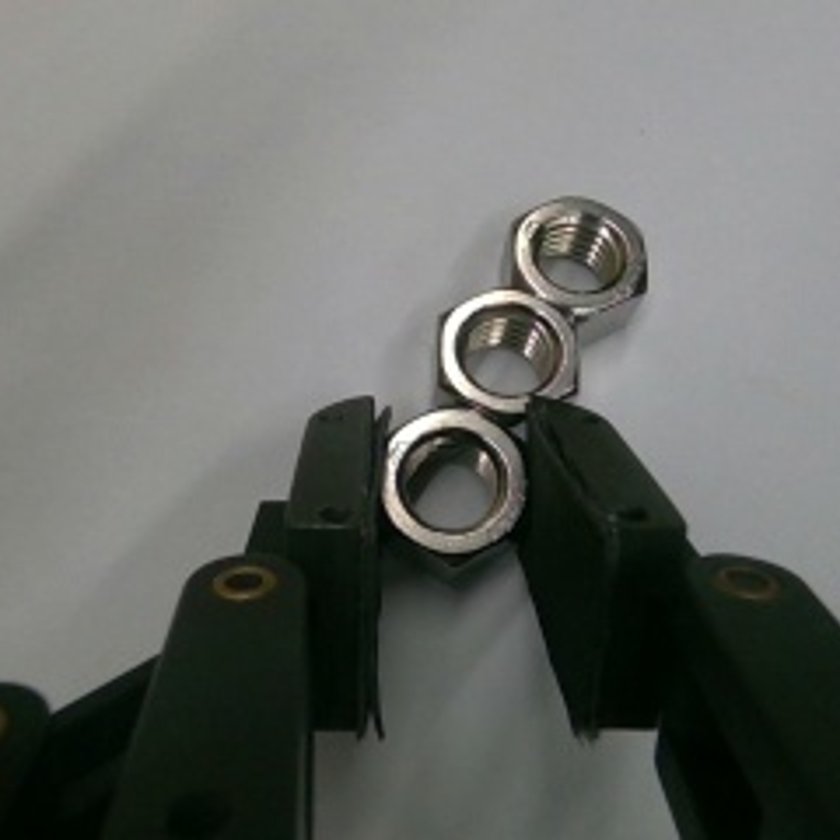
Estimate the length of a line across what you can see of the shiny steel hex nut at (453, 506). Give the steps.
True size: about 2.0 cm
Endpoints: (453, 411), (453, 575)
Apparent size = 575 - 411 = 164 px
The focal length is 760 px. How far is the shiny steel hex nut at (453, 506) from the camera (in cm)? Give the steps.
Depth = focal length * true size / apparent size = 760 * 2.0 / 164 = 9.3 cm
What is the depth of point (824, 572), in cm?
11.0
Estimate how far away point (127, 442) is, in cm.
11.6
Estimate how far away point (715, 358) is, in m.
0.12
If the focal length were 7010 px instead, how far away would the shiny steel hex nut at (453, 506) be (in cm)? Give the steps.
Depth = focal length * true size / apparent size = 7010 * 2.0 / 164 = 85.5 cm
